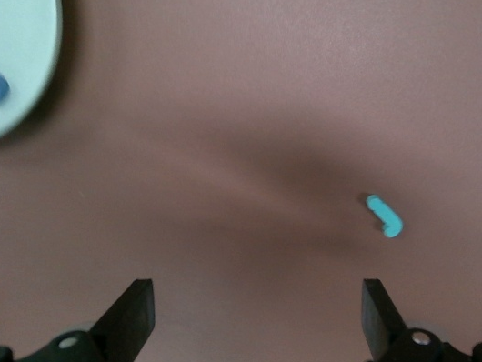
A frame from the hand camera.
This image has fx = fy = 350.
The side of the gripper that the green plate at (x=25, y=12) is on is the left.
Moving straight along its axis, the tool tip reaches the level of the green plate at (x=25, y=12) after 0.09 meters.
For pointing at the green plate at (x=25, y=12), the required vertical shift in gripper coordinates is up.
